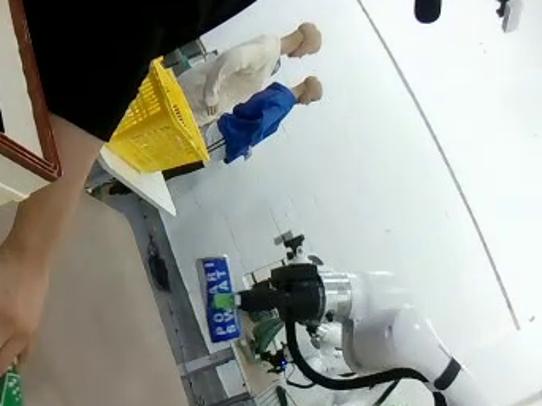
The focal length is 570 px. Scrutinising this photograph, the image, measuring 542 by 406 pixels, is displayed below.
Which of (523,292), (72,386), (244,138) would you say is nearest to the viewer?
(72,386)

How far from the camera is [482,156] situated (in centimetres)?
384.2

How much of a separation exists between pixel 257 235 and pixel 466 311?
1.541 meters

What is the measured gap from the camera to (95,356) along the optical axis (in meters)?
0.917

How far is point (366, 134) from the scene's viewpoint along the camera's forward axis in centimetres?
401.8

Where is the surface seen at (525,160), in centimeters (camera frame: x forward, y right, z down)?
(377.4, 178.9, -31.9)

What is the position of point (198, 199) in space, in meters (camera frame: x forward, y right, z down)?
(4.154, -0.520, -0.032)

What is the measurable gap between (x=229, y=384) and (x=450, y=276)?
1645 mm

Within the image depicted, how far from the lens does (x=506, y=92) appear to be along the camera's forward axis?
387.0 cm

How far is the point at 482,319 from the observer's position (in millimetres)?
3659

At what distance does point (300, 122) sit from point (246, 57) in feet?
6.233

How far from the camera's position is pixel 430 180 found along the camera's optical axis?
388.8 cm

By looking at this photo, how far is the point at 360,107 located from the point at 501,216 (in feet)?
4.076

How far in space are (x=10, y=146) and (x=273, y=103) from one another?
8.416 ft

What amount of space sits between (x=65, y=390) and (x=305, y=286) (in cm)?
39.6

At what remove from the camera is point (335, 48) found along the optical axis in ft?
13.635

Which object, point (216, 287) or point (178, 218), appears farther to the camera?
point (178, 218)

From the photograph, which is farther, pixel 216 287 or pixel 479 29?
pixel 479 29

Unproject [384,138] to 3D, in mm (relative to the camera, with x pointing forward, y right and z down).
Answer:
(3990, 802, -455)

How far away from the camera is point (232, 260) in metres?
4.031

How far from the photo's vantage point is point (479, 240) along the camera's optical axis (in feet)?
12.315

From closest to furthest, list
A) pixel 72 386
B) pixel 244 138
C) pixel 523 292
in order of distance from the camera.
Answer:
pixel 72 386, pixel 244 138, pixel 523 292

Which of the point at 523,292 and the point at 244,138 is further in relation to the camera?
the point at 523,292
